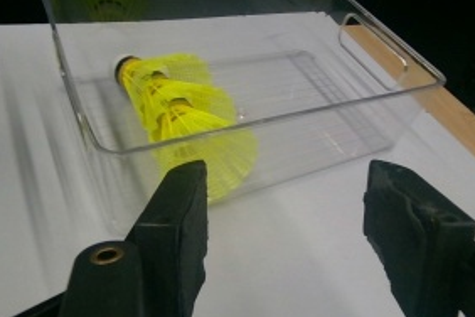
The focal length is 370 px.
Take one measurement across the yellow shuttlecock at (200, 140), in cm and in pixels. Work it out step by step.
Physical size ≈ 10.6 cm
Edge pixels: (159, 57), (227, 193)
Apparent size = √((227 - 159)² + (193 - 57)²) = 152 px
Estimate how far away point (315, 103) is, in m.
0.349
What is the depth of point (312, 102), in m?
0.351
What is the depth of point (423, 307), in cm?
7.5
